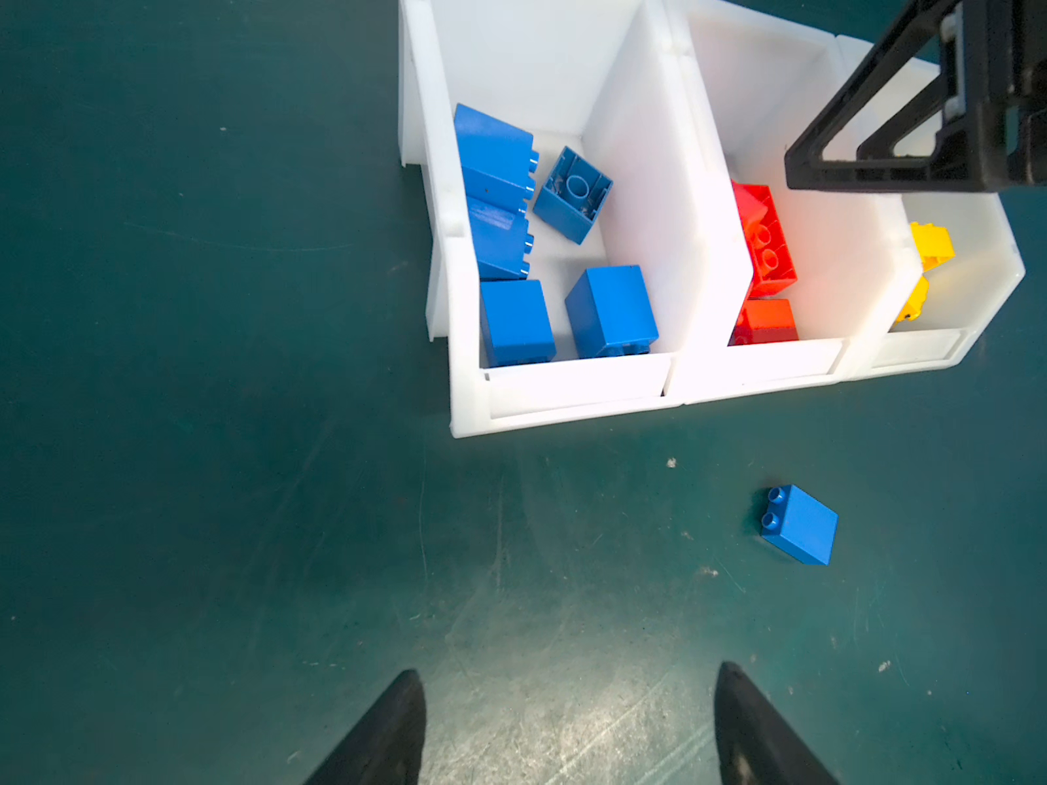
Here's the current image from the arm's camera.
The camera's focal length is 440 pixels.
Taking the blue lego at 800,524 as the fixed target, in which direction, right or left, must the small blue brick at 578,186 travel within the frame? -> right
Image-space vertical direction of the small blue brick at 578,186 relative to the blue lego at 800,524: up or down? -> up
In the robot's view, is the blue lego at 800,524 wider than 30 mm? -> yes
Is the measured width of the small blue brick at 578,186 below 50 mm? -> yes
